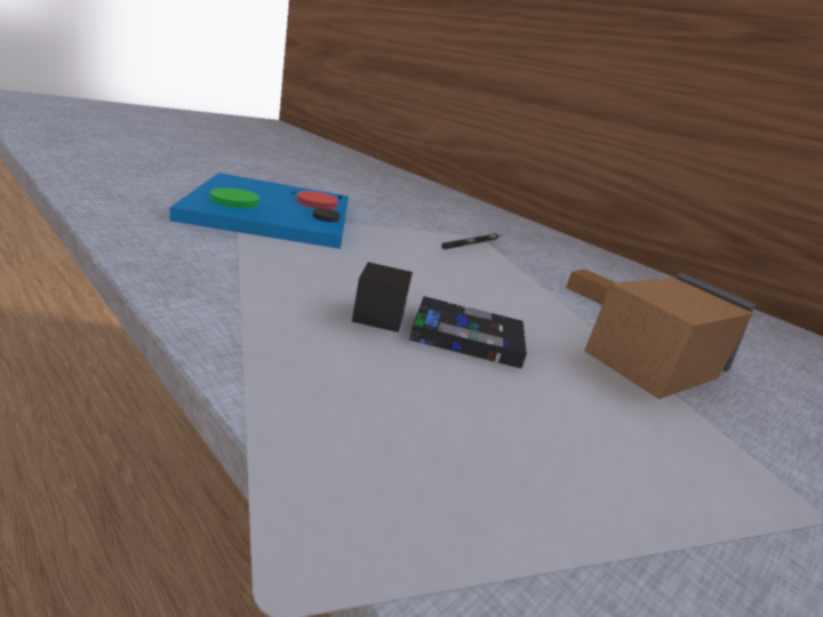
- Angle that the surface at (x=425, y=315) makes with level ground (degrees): 0
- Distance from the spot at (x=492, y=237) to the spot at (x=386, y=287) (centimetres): 33.9
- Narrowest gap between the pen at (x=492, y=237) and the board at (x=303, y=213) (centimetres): 11.9
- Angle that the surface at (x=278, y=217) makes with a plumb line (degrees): 90
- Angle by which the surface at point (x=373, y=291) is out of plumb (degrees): 0
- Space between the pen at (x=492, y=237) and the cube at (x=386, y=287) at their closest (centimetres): 20.1
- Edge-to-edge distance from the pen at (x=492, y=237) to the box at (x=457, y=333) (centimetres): 18.6
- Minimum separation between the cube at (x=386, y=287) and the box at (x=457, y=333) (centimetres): 1.0
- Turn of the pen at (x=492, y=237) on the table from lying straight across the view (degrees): 49
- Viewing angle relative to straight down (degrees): 66
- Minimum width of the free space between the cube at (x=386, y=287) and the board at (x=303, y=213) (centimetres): 13.0
